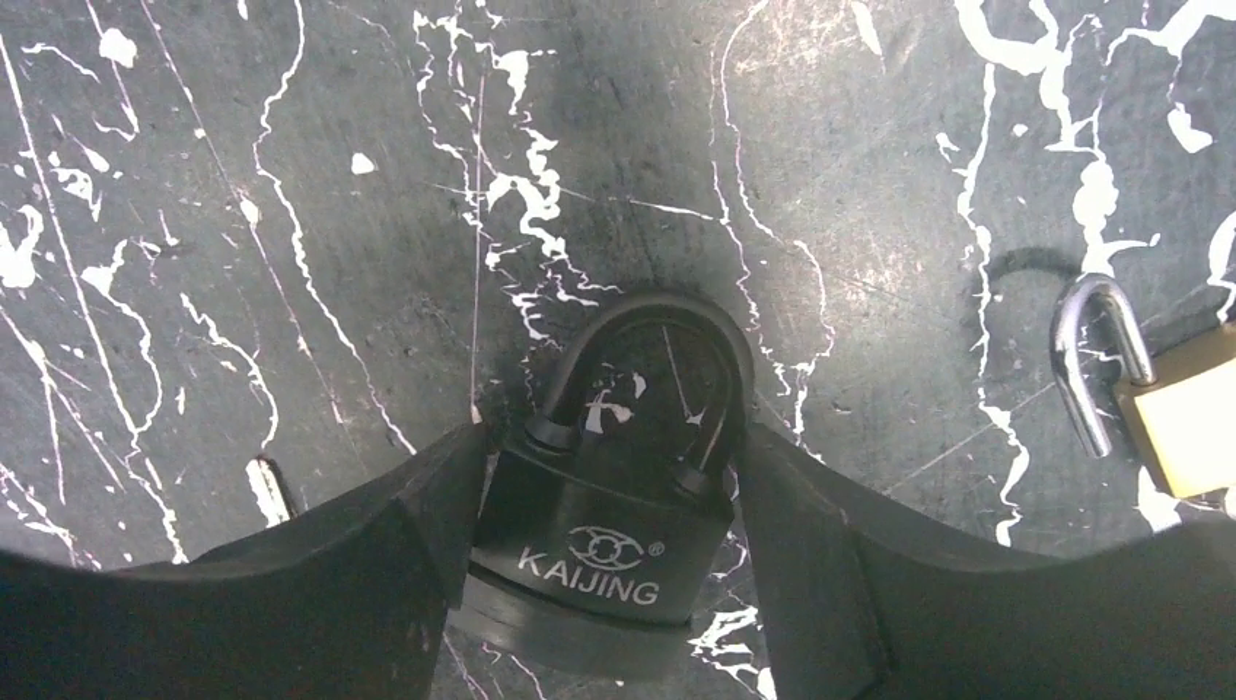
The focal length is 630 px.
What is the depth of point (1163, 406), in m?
0.137
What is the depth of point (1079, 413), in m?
0.124
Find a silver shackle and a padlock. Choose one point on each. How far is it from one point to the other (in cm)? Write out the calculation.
Silver shackle: pixel (1092, 285), depth ~ 12.5 cm
Padlock: pixel (598, 543), depth ~ 13.4 cm
Difference in the image plane ~ 11.3 cm
Depth difference = 13.4 - 12.5 = 0.9 cm
Total distance = sqrt(difference in the image plane**2 + depth difference**2) = sqrt(11.3**2 + 0.9**2) = 11.3 cm
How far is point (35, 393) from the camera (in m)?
0.149
